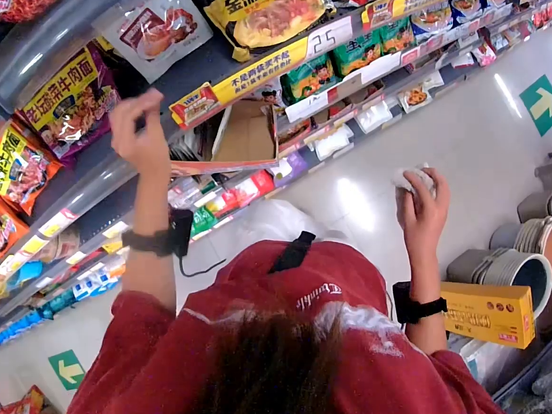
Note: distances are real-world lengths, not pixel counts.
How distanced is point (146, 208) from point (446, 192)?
413 millimetres

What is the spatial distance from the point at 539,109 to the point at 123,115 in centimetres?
205.0

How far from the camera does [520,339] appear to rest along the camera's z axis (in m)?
0.607

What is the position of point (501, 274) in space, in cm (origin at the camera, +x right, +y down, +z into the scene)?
(79.2, 26.5, 78.6)

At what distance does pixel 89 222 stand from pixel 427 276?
0.766 m

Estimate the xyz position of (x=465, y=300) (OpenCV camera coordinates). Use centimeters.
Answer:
(68.1, 35.7, 85.4)

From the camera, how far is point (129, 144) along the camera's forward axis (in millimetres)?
288

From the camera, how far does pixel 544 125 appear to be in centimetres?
114.3

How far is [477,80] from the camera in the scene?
1106mm

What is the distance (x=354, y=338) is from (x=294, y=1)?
0.389m

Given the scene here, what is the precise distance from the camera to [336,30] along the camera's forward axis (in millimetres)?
364

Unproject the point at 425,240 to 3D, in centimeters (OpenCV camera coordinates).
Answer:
(21.3, 5.1, 37.7)

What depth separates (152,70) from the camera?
0.372 meters

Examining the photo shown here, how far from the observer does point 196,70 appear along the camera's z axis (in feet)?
1.246

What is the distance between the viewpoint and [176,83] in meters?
0.383

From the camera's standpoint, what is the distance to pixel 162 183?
34.1 cm
